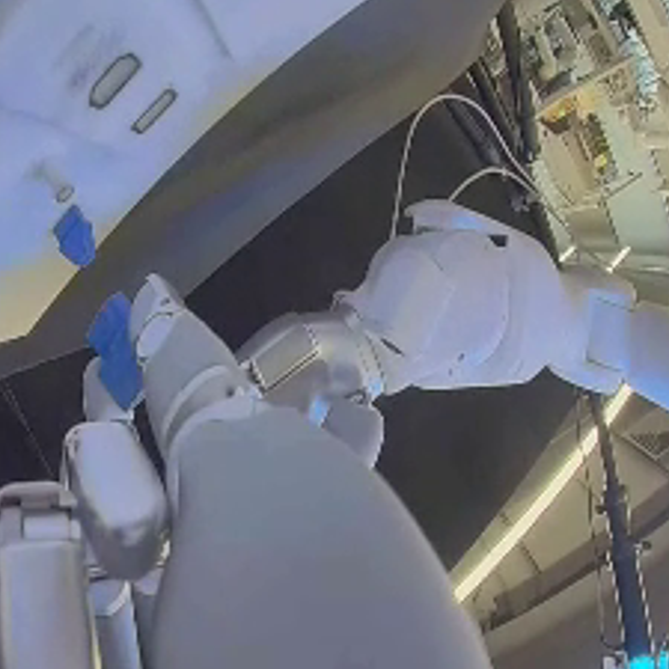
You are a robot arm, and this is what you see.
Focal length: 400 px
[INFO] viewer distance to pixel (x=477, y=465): 134cm
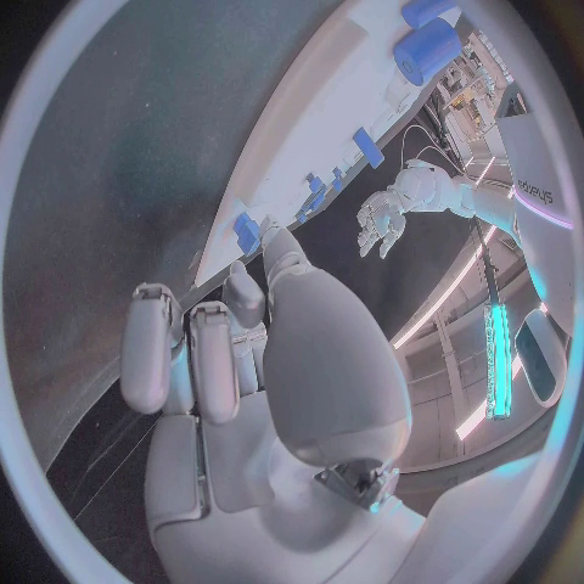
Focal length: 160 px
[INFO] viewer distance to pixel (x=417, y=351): 229cm
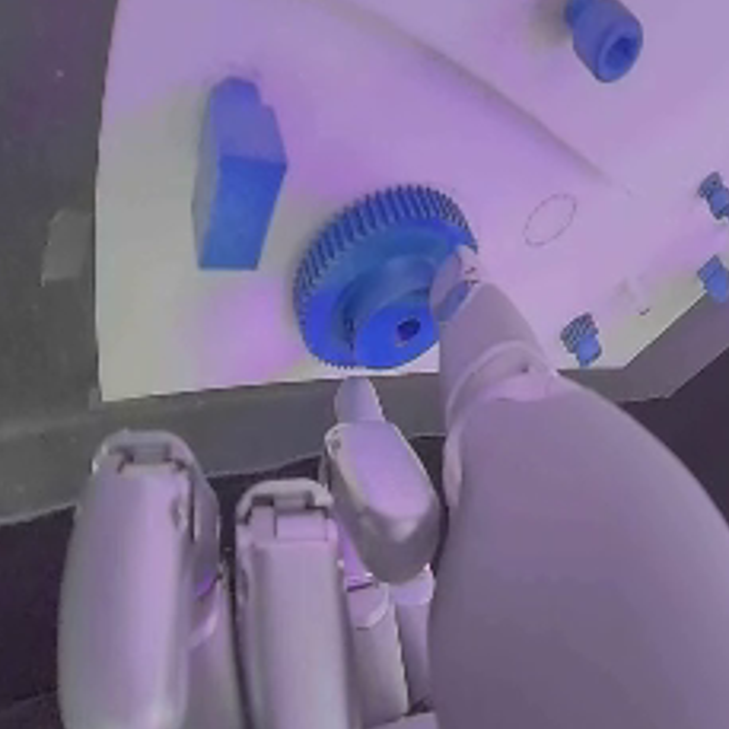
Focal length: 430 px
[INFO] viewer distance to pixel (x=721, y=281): 23cm
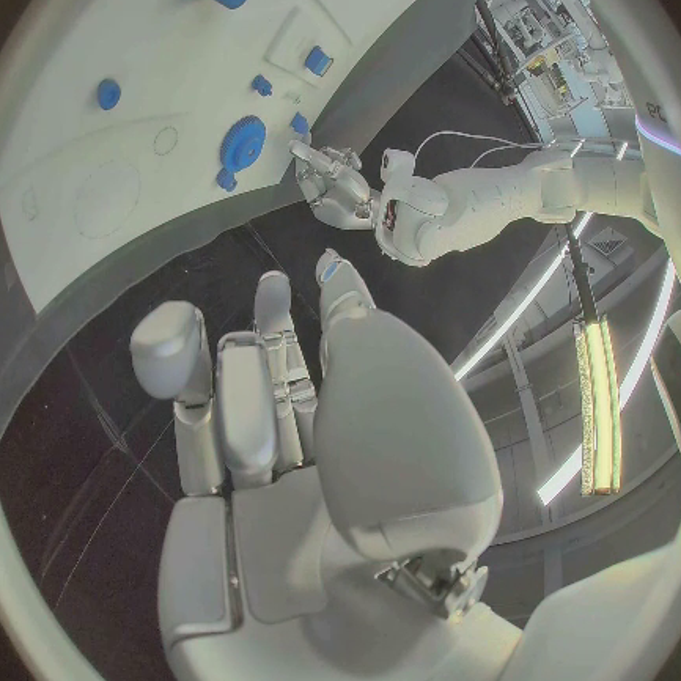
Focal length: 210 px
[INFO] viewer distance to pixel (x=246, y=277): 88cm
